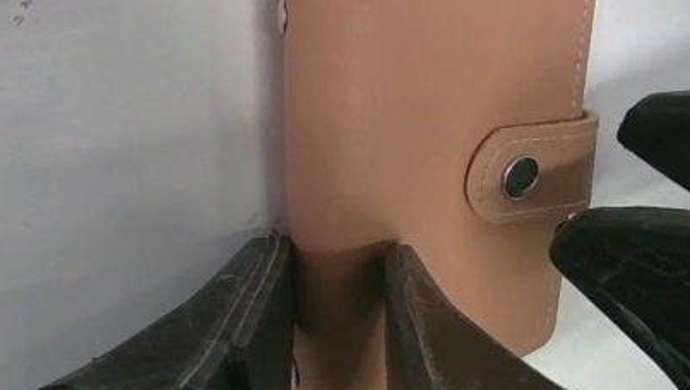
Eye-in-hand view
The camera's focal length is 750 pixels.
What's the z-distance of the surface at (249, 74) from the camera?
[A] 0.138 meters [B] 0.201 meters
[A]
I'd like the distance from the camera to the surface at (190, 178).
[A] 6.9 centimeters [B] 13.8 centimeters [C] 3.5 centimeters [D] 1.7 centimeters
[B]
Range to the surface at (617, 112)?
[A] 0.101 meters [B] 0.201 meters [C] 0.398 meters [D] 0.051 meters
[B]
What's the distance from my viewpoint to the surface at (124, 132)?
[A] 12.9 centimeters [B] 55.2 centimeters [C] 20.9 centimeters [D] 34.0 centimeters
[A]
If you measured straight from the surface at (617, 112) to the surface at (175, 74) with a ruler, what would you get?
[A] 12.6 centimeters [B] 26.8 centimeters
[A]
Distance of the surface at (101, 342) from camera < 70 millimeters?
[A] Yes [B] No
[B]
